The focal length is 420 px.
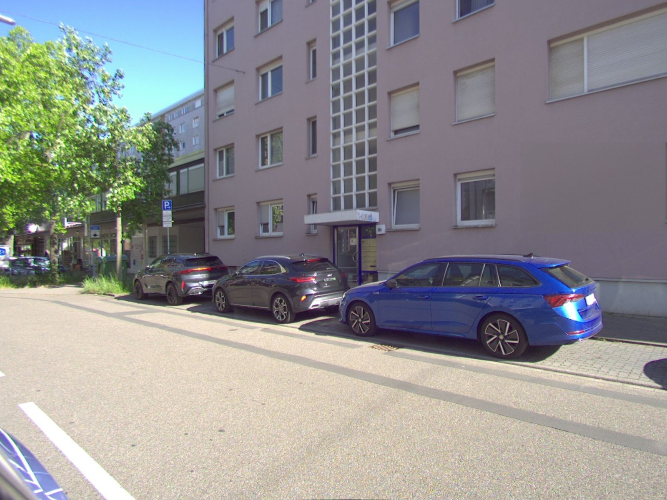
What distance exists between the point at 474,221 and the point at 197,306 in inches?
361

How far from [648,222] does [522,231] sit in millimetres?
2512

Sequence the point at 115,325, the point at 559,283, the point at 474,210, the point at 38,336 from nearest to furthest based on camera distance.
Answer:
1. the point at 559,283
2. the point at 38,336
3. the point at 115,325
4. the point at 474,210

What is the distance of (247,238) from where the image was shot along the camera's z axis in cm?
1788

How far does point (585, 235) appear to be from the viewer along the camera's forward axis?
29.5ft

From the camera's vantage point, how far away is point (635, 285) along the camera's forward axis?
8.37 m

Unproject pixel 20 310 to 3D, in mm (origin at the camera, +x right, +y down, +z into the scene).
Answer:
(-9227, 1738, 12674)

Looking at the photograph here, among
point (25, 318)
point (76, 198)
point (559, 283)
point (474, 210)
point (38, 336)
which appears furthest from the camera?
point (76, 198)

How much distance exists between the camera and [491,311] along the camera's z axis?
6.01 m

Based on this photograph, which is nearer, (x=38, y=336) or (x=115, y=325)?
(x=38, y=336)

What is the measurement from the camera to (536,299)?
18.4 ft

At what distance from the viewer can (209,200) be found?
20059 millimetres

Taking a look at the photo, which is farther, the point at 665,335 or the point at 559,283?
the point at 665,335

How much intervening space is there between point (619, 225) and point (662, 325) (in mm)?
2201

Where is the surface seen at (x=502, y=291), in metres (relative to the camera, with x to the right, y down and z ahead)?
(2.47, 0.58, 5.98)

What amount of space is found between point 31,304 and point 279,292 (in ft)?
33.4

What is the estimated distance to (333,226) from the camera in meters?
14.5

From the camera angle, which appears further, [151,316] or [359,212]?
[359,212]

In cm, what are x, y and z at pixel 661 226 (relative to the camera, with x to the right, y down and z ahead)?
(654, -47, 803)

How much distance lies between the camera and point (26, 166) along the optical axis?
23800 mm

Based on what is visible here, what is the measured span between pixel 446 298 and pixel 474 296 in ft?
1.48

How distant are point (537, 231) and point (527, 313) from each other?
4717mm

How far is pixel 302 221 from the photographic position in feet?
50.7
